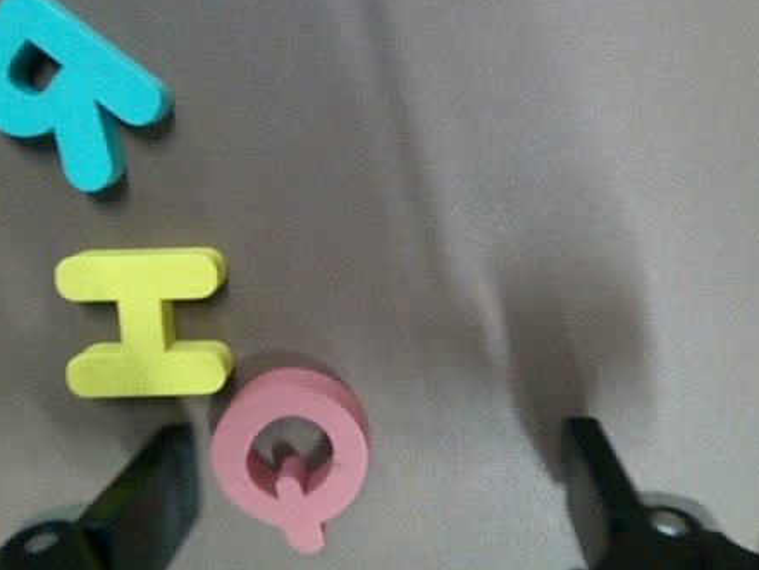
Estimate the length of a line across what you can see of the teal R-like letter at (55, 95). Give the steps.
Real size ≈ 2.4 cm
Edge pixels: (25, 136), (101, 34)
Size in the image = sqrt((101 - 25)^2 + (136 - 34)^2) = 127 px
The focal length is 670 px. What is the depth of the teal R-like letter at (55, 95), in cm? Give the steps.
Distance = focal length * real size / size in the image = 670 * 2.4 / 127 = 12.7 cm
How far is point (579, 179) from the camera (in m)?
0.14
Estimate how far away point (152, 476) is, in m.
0.13
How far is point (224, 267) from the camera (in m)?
0.14
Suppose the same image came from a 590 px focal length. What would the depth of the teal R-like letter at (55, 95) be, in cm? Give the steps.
Distance = focal length * real size / size in the image = 590 * 2.4 / 127 = 11.1 cm
